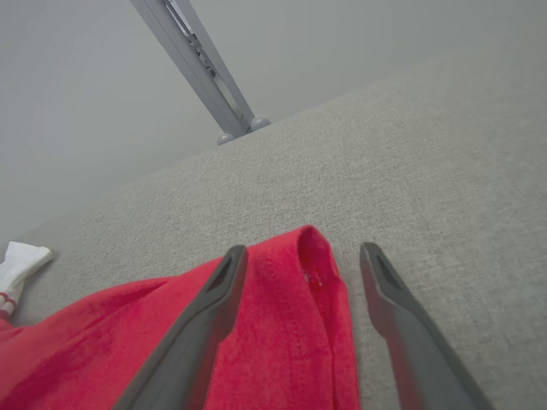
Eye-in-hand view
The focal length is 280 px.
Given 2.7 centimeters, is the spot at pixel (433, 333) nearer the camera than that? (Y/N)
N.
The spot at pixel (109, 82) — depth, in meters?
0.463 meters.
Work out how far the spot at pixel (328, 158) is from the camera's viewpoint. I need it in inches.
7.1 inches.
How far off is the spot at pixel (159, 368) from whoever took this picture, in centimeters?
6.1 centimeters.
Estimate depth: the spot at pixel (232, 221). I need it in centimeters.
17.9 centimeters.
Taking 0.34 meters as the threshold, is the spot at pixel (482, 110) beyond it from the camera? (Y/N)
N.
